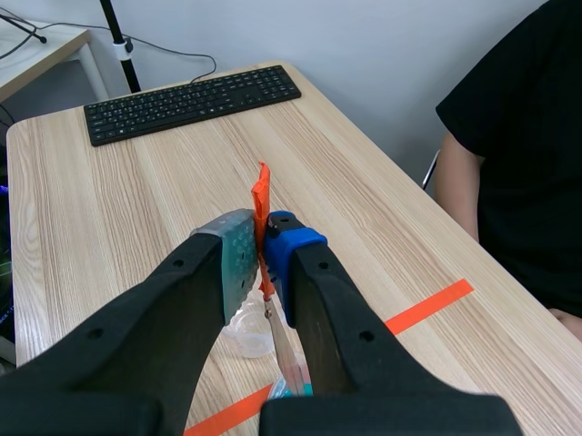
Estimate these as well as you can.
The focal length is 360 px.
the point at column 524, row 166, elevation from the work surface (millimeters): 44
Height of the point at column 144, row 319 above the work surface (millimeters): 363
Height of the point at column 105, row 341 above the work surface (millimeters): 367
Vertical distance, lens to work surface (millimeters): 429
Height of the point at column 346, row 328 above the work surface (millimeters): 363
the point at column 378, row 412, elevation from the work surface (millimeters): 379
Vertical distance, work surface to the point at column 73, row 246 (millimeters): 0
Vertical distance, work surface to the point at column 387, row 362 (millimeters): 367
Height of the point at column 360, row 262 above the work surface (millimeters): 0
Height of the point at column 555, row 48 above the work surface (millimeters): 203
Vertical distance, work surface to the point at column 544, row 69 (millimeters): 174
